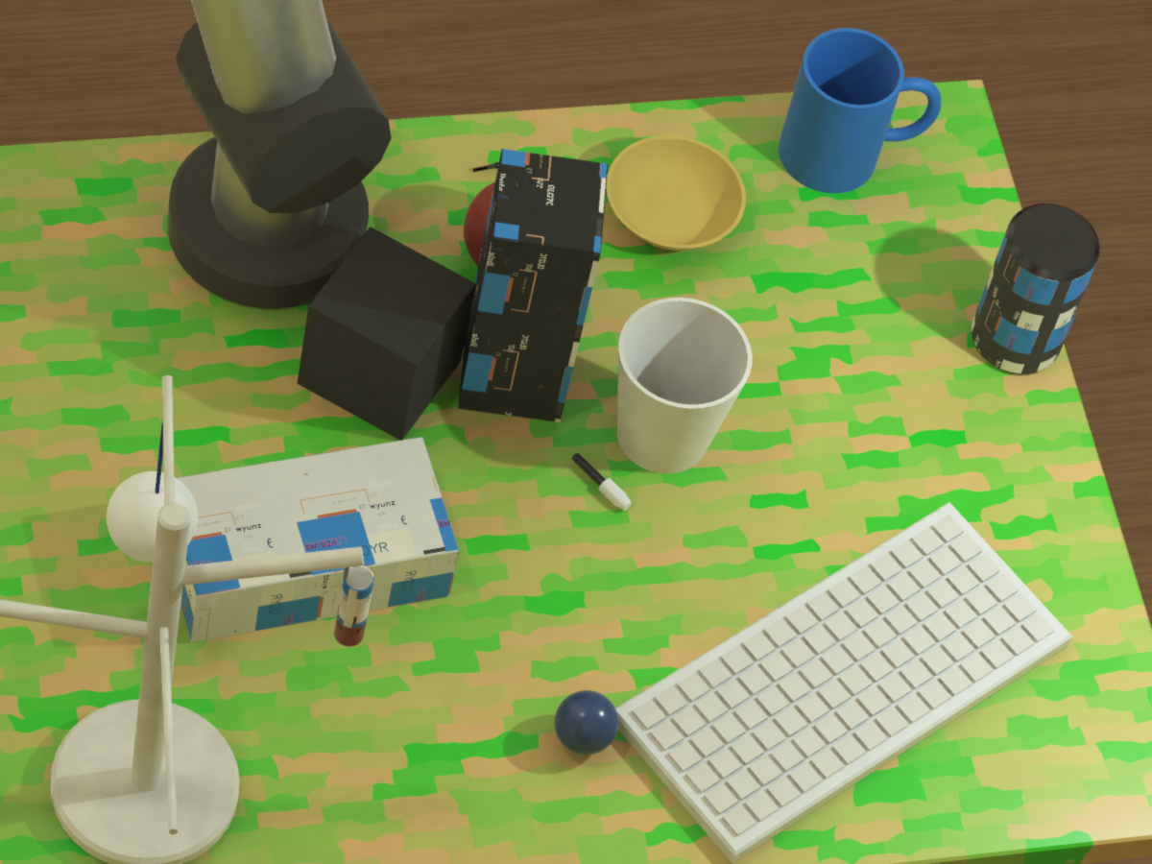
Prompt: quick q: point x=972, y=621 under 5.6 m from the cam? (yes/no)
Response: Yes.

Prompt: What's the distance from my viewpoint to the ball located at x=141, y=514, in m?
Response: 2.57

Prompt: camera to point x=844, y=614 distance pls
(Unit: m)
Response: 2.81

